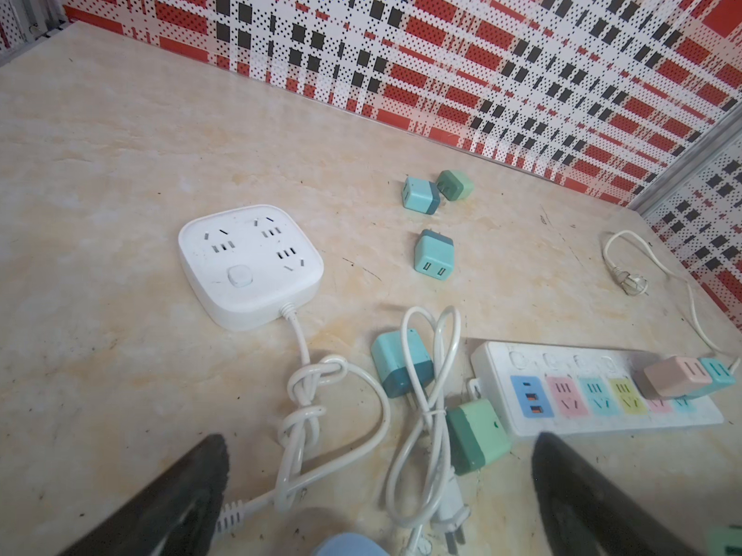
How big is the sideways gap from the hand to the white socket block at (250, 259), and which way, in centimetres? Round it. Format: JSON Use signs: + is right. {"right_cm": -10}
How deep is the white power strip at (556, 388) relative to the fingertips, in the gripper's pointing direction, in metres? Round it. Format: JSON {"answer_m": 0.15}
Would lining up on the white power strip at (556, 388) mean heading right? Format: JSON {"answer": true}
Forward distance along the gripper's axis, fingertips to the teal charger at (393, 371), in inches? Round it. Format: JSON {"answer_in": 5}
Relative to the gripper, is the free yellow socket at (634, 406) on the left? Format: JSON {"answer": false}
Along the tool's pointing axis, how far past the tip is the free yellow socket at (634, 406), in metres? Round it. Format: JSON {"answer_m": 0.16}
